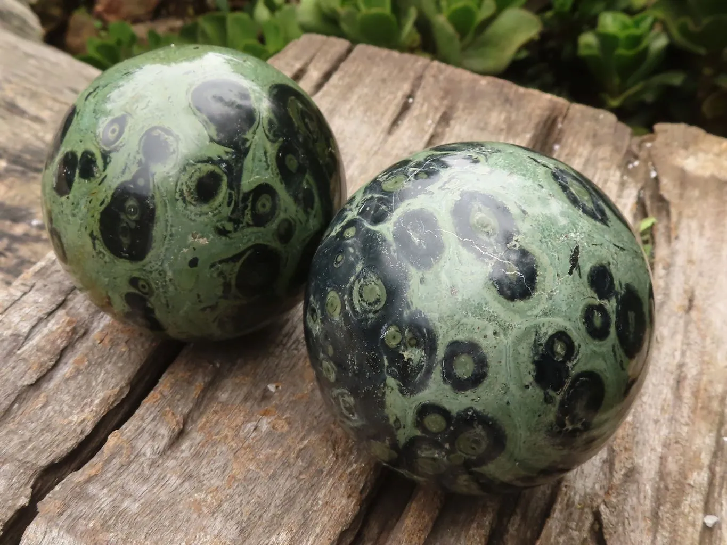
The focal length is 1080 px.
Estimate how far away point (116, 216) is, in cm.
21.9
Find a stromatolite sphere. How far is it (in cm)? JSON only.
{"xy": [478, 316], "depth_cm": 20.1}
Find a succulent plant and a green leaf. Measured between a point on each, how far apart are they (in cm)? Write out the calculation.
Succulent plant: pixel (627, 58), depth ≈ 35.6 cm
Green leaf: pixel (501, 41), depth ≈ 35.8 cm
Gap across the image ≈ 4.2 cm
Depth gap = 35.8 - 35.6 = 0.2 cm
Distance = sqrt(gap across the image^2 + depth gap^2) = sqrt(4.2^2 + 0.2^2) = 4.2 cm
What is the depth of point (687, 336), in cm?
26.0
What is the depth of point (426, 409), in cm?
20.4
